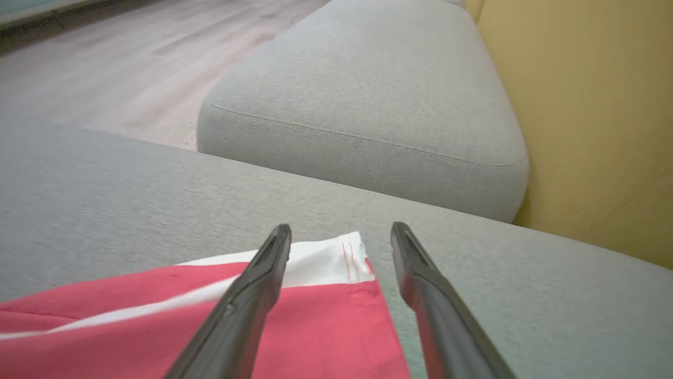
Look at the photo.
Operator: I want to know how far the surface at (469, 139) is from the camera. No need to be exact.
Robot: 38 cm
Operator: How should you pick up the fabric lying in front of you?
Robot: Pinch an edge and lift gently.
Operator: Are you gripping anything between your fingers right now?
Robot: No, your fingers are open and nothing is clamped between them.
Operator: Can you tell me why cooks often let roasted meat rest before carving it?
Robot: So it keeps its juices.
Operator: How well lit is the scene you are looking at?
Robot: It is evenly and softly lit, with no harsh shadows.
